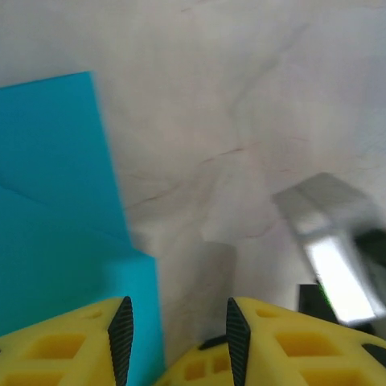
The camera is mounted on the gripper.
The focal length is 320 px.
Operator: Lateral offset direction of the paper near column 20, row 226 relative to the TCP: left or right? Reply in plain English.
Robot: My answer: left.
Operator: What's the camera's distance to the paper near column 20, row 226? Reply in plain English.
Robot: The depth is 85 mm.
